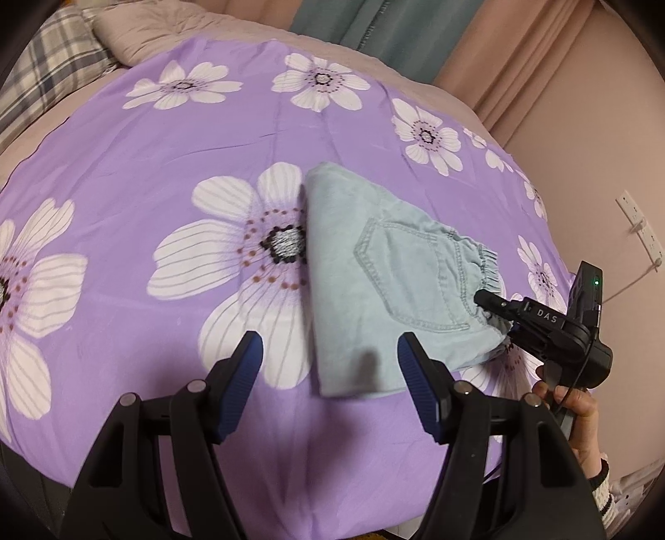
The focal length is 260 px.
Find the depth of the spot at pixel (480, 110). 115.9cm
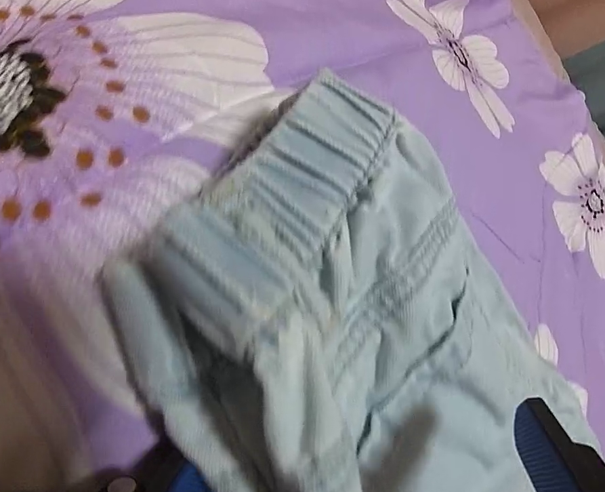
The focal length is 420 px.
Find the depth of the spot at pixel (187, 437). 8.8cm
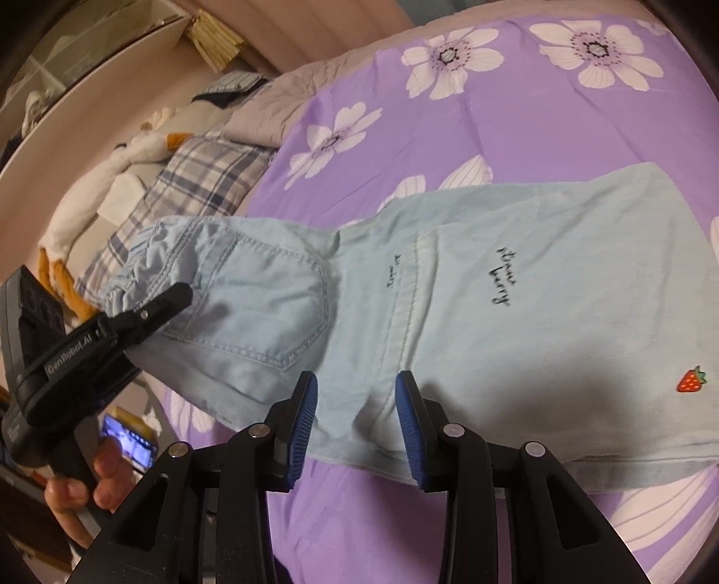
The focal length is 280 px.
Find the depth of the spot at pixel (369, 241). 24.2cm
